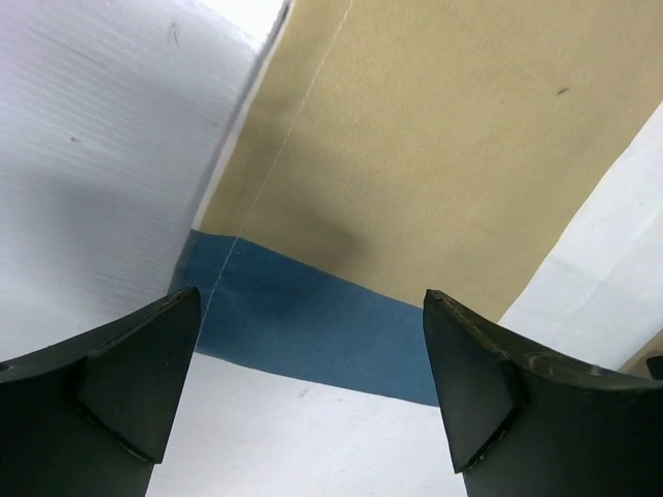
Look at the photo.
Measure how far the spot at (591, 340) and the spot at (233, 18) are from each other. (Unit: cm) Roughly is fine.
Somewhere around 29 cm.
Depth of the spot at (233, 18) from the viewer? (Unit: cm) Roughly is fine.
Roughly 14 cm from the viewpoint.
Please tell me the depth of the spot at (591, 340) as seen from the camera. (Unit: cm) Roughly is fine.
Approximately 28 cm.
